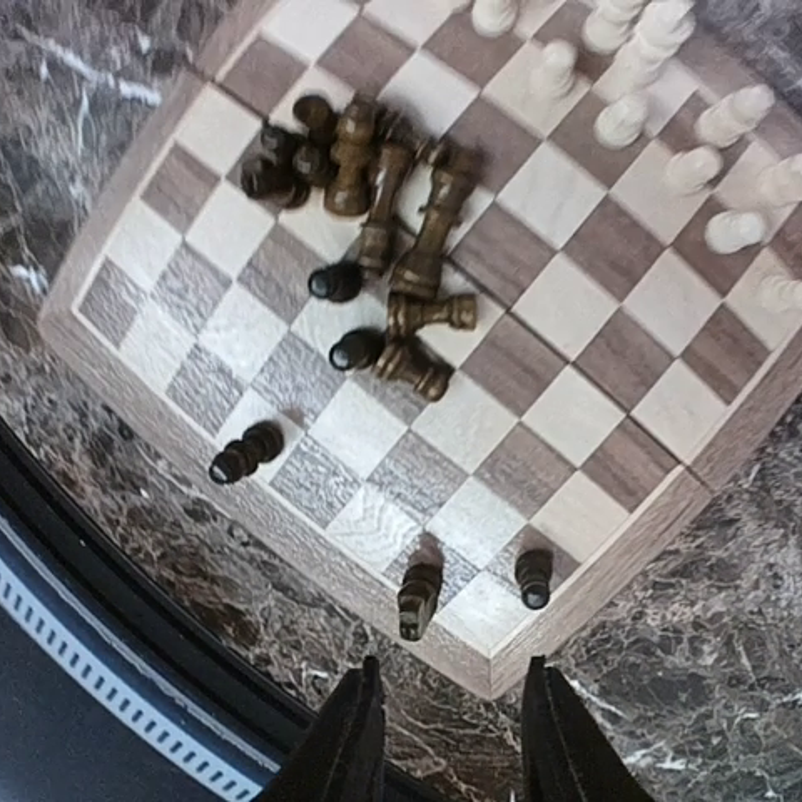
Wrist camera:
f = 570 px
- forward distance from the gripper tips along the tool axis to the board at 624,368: 13.5 centimetres.
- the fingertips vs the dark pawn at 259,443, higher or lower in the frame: Lower.
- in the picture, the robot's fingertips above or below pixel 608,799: Above.
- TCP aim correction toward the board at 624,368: Right 6.5 centimetres, up 0.8 centimetres.
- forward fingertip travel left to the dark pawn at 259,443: 12.5 centimetres.
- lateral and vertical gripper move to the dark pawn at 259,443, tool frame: Left 7.5 centimetres, down 2.0 centimetres.
